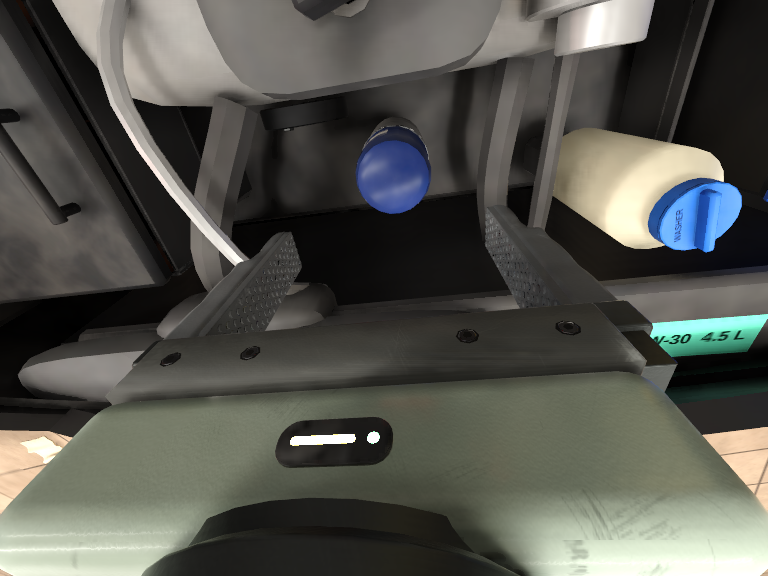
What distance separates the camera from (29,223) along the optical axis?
1.050 feet

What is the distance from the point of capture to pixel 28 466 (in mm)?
1870

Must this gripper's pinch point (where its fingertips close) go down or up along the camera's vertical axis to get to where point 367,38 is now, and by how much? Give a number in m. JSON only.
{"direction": "up", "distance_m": 0.129}

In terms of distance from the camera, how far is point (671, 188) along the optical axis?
0.28 m

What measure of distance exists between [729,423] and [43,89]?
2.007 feet

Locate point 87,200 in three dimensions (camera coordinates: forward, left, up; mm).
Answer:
(304, 287, 85)

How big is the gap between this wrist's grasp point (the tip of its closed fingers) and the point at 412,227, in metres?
0.42

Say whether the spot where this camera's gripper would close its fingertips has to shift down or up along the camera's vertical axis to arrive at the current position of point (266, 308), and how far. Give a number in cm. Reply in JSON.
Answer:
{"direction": "down", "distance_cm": 3.8}

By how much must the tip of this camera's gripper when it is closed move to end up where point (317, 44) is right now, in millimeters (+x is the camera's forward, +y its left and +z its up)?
(18, 45, 127)

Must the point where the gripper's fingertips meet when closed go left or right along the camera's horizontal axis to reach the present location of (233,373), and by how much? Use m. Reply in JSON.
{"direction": "left", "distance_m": 0.036}

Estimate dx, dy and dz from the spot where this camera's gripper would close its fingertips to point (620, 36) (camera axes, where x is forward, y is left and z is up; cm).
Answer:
(2.0, -15.1, 13.4)

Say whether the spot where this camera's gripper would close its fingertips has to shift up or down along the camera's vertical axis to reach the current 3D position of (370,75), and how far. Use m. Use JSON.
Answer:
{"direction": "up", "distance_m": 0.116}

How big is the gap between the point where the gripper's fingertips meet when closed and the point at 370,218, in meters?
0.50

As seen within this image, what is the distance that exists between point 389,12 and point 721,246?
0.47m

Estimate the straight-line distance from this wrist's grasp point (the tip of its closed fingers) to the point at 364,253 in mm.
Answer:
345

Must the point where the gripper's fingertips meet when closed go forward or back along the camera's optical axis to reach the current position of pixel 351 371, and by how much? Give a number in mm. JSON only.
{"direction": "back", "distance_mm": 119}

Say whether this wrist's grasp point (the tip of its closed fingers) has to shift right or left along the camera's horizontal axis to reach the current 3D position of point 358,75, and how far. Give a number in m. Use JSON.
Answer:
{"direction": "left", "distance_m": 0.020}

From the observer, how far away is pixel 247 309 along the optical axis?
0.13 m

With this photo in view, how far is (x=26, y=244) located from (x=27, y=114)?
14.4 centimetres

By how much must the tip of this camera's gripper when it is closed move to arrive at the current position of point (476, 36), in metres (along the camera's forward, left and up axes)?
(0.016, -0.056, 0.131)
